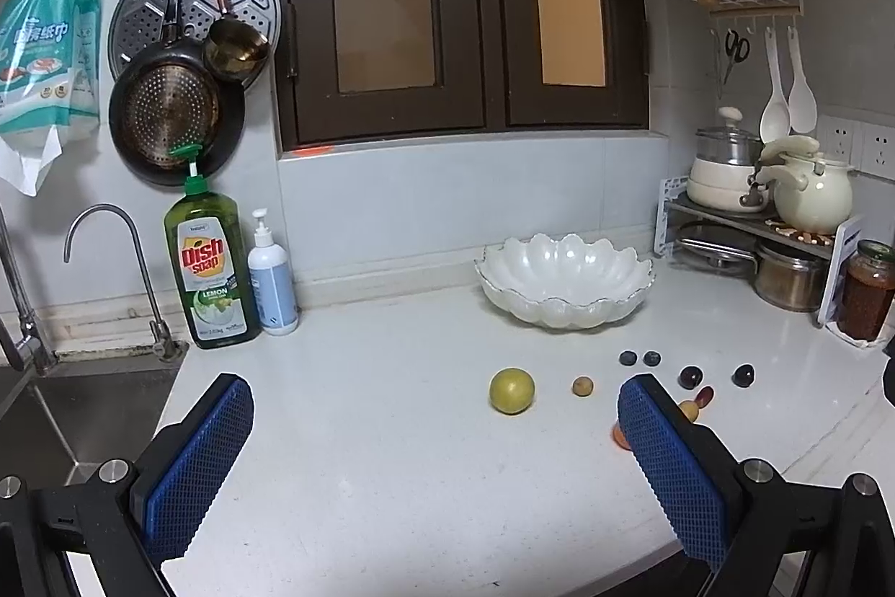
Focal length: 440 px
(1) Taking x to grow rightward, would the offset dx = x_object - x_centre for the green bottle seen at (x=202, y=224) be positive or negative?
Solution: negative
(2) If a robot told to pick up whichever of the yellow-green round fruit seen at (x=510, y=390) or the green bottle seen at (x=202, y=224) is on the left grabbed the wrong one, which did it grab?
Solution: the yellow-green round fruit
